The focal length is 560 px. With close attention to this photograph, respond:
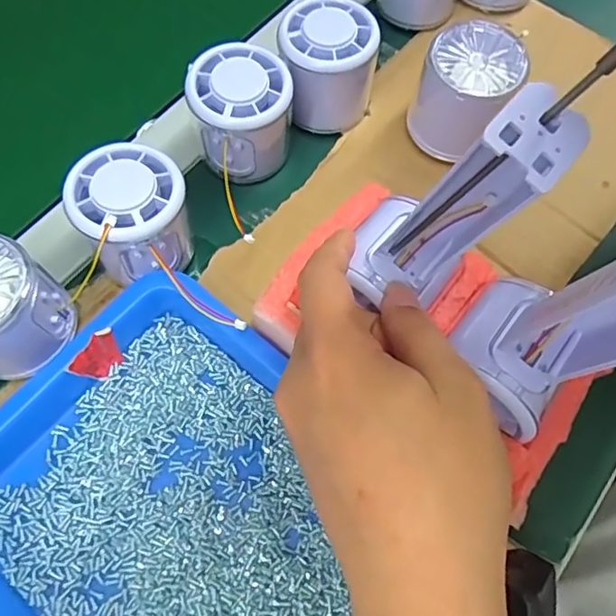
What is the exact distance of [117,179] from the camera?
0.272m

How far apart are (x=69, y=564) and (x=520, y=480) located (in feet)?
0.686

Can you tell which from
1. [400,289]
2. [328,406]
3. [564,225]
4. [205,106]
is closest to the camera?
[328,406]

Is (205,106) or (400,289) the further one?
(205,106)

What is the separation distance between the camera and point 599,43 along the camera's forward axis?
0.393 meters

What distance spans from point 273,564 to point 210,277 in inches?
6.08

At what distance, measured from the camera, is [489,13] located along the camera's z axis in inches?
15.44

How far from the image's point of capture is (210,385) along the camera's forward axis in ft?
0.960

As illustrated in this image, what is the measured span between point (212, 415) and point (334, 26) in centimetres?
22.3

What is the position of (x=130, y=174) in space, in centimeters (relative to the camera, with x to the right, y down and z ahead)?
(-8.7, -6.5, 27.5)

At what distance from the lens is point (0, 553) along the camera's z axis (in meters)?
0.260

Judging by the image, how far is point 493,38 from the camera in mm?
309

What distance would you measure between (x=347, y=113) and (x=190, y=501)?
0.805 ft

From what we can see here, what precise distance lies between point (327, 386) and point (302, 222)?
6.44 inches

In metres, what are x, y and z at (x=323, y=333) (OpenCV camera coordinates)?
(0.006, 0.009, 0.198)

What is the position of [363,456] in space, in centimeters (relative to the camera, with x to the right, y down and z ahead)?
(1.8, 4.7, 17.7)

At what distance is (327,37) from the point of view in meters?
0.310

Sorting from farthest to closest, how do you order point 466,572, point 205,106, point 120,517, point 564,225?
point 564,225 → point 205,106 → point 120,517 → point 466,572

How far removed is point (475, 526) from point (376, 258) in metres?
0.121

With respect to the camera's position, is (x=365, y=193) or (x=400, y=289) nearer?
(x=400, y=289)

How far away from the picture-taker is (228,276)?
319 millimetres

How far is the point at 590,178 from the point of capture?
1.127ft
